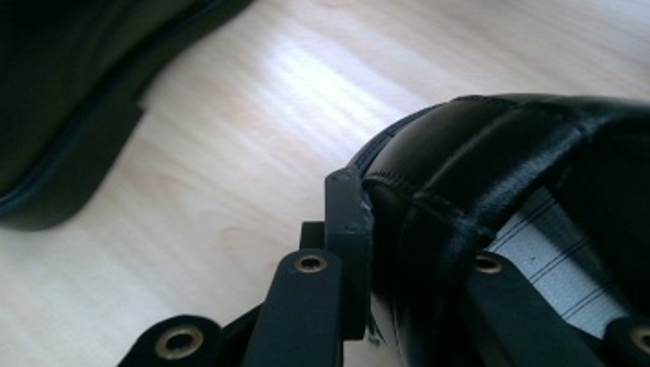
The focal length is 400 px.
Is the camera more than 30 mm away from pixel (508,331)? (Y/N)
Y

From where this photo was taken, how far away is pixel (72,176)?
approximately 195 mm

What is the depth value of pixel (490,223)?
approximately 69 mm

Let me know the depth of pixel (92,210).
approximately 214 mm

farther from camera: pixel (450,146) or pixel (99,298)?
pixel (99,298)

